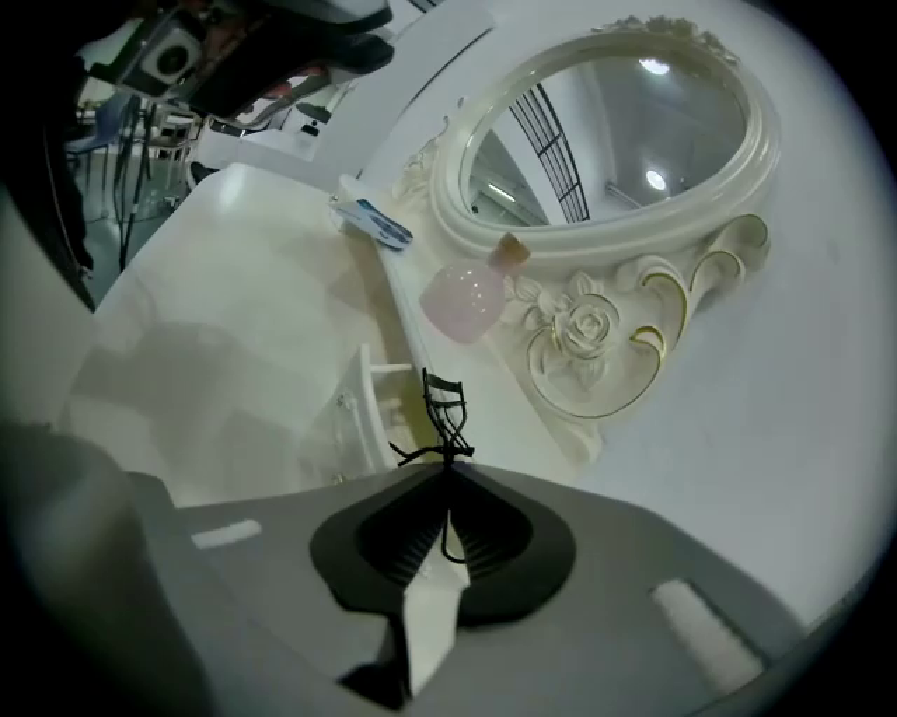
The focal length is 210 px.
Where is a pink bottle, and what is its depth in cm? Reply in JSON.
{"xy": [461, 297], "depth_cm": 18.7}
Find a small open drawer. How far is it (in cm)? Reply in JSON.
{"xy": [363, 408], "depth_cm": 12.0}
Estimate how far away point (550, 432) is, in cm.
20.9
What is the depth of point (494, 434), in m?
0.153
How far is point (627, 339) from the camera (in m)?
0.167
